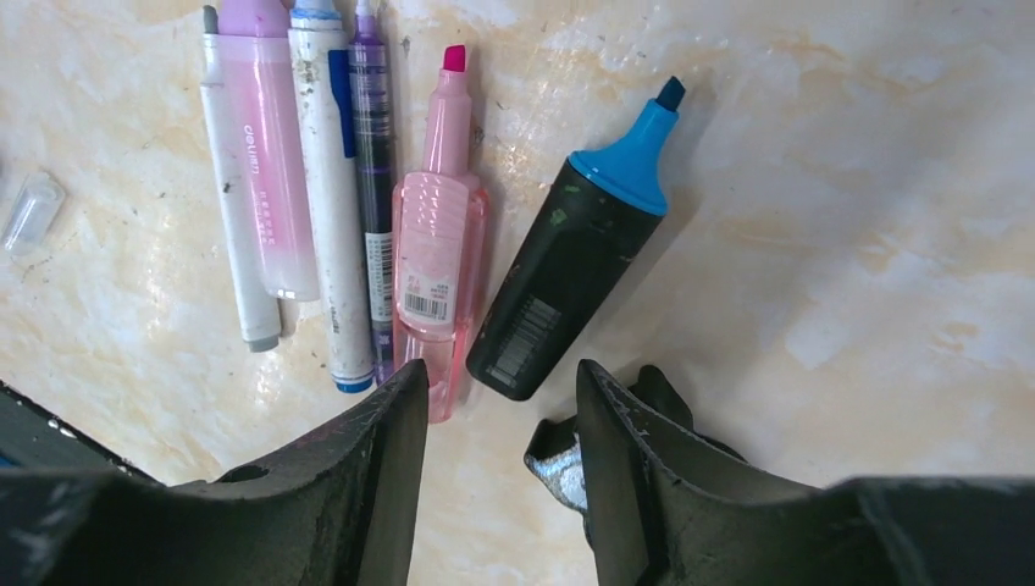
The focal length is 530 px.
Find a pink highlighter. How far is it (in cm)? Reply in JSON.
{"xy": [439, 204], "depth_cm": 14.1}
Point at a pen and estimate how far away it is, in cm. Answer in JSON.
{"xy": [317, 37], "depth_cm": 13.3}
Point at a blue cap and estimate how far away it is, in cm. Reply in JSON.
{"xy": [619, 167], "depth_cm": 12.3}
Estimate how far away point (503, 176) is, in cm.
14.6
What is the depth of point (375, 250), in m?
0.158
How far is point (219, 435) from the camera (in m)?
0.240
